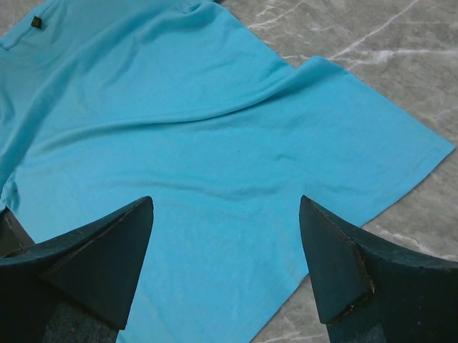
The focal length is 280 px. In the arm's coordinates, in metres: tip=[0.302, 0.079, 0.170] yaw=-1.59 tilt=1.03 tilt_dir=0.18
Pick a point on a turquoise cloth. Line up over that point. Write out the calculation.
Turquoise cloth: at (132, 99)
Spot straight below the gripper: (277, 204)
Error right in the image: about -0.192 m
Error up in the image: about 0.138 m
Image right, in the arm's axes = (cos(yaw), sin(yaw)) = (cos(-1.59), sin(-1.59)) = (-0.019, -1.000)
Image up, in the arm's axes = (-sin(yaw), cos(yaw)) = (1.000, -0.019)
Move = error right * image right + error up * image up = -0.192 * (-0.019, -1.000) + 0.138 * (1.000, -0.019) = (0.142, 0.189) m
Goal = tip + move = (0.302, 0.079) + (0.142, 0.189) = (0.444, 0.268) m
Length of the move = sqrt(0.142^2 + 0.189^2) = 0.236 m
Lined up before moving (within 0.02 m)? 0.236 >= 0.02, so no
